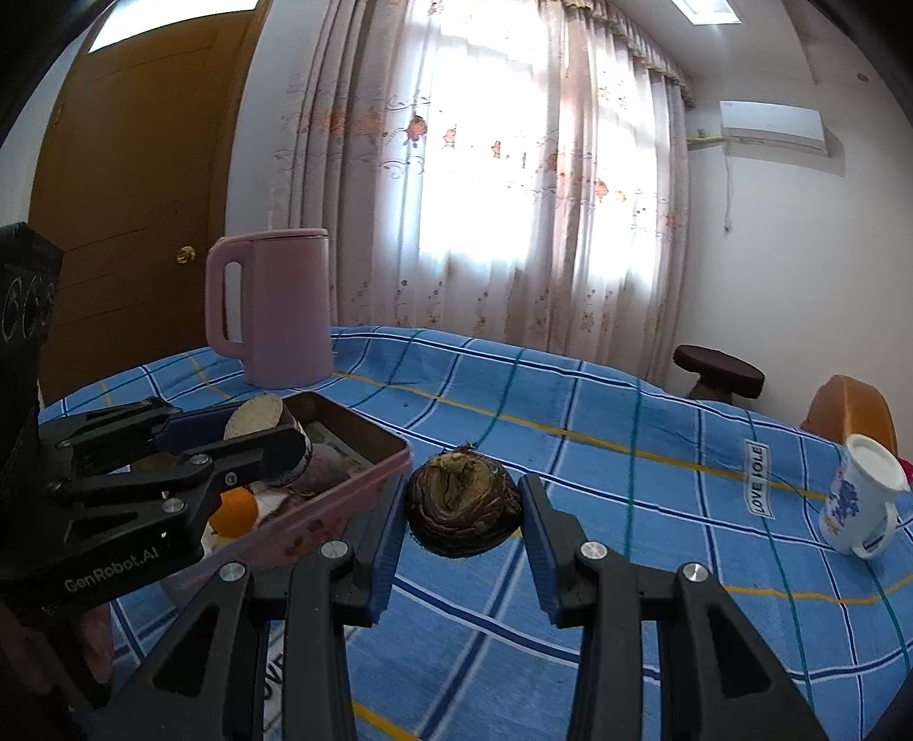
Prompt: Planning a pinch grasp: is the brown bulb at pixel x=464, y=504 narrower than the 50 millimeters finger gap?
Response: Yes

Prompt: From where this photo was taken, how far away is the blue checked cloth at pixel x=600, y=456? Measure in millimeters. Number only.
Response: 328

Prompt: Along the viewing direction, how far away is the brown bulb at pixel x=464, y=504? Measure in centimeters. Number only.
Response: 10

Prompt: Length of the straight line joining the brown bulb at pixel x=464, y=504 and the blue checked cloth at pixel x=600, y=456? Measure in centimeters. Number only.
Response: 27

